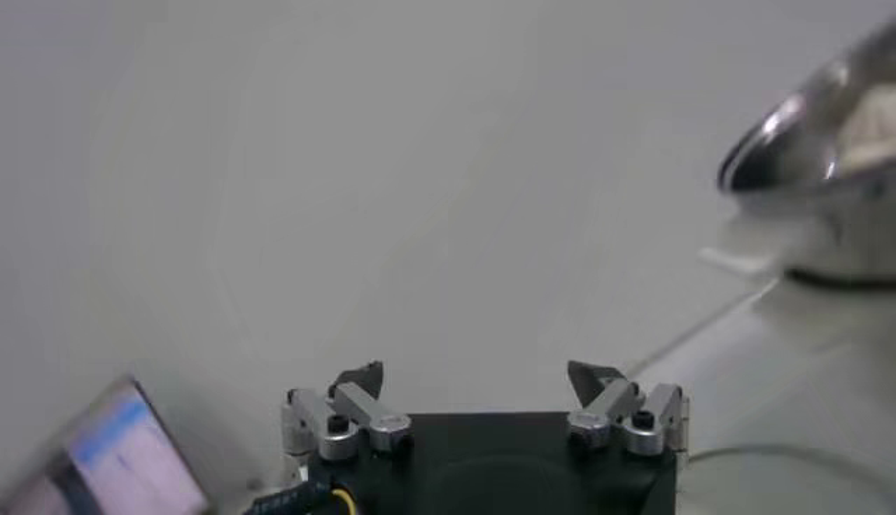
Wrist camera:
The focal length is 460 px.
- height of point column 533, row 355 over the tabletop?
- 10.2cm
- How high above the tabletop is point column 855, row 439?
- 0.0cm
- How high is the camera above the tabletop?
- 31.6cm
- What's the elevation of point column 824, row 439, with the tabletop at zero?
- 0.0cm
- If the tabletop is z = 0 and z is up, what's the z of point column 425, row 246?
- 32.1cm
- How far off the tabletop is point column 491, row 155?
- 36.2cm
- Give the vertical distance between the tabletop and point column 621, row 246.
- 15.6cm
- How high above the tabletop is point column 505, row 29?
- 47.6cm
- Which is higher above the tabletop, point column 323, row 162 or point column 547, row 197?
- point column 323, row 162
